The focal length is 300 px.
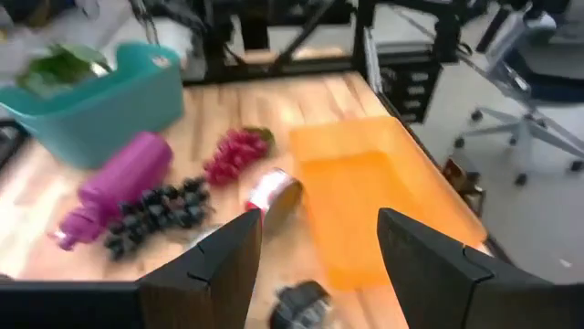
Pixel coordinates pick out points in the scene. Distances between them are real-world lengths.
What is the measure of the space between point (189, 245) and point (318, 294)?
199 millimetres

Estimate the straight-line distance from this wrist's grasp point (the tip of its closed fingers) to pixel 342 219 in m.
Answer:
0.322

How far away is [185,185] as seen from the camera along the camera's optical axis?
43.0 cm

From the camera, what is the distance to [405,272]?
0.085m

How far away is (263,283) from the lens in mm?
355

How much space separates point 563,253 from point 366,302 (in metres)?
1.660

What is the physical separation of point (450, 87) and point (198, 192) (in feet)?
8.551

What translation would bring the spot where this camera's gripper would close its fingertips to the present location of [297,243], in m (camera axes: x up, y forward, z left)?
(-0.083, 0.286, 0.007)

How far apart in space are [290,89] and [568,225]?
68.57 inches

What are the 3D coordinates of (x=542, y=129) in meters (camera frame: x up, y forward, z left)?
(0.254, 1.970, -1.671)

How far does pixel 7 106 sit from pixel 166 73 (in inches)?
10.30

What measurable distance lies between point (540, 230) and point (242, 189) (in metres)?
1.746

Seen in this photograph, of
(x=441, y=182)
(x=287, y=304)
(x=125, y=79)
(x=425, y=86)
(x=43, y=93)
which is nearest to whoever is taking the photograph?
(x=287, y=304)

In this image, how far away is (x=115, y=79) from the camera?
0.648 metres

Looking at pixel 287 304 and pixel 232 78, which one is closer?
pixel 287 304

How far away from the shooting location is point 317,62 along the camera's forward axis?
789 millimetres

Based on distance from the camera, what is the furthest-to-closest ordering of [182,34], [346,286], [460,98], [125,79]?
[460,98], [182,34], [125,79], [346,286]

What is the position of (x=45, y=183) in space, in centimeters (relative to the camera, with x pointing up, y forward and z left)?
(-2.7, 49.1, 42.0)

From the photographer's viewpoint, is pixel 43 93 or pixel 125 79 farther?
pixel 125 79

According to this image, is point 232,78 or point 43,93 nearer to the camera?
point 43,93

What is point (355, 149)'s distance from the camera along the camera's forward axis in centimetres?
53.0

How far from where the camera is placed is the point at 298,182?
1.300 feet

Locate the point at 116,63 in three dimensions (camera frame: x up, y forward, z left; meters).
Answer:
(0.229, 0.649, 0.395)

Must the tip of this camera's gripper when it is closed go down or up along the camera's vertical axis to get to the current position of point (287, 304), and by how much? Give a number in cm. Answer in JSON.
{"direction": "down", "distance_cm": 11.1}

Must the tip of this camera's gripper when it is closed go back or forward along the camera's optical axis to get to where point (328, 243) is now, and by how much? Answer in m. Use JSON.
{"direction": "forward", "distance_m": 0.284}

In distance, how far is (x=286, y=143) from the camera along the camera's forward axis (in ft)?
1.820

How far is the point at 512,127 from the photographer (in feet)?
6.476
